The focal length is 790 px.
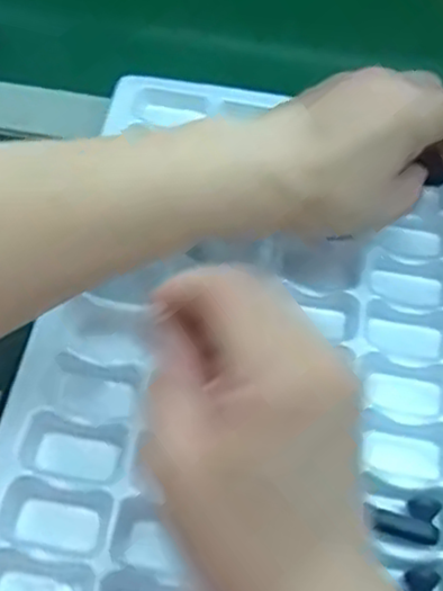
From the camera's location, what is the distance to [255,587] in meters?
0.271

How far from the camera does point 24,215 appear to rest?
0.321m

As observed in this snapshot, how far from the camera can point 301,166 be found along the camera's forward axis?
0.369 meters

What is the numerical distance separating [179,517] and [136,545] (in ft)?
0.360

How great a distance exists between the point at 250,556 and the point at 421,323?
205mm

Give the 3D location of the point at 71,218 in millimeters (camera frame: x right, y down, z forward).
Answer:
(-63, -32, 332)

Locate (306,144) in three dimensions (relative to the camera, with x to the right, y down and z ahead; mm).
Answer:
(40, -71, 369)

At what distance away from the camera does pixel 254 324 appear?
0.282m

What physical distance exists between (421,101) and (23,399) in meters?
0.242

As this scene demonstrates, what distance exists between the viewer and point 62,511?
38.2 centimetres

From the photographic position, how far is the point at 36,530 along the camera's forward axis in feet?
1.242

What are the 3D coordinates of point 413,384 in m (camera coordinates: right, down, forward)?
(0.098, 0.044, 0.421)

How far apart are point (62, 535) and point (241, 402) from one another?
149 millimetres

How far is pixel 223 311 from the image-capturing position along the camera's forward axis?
0.942 feet

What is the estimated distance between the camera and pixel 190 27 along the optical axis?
0.911 m

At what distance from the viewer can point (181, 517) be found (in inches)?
10.95

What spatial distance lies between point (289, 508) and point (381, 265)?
21.0cm

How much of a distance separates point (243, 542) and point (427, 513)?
5.67 inches
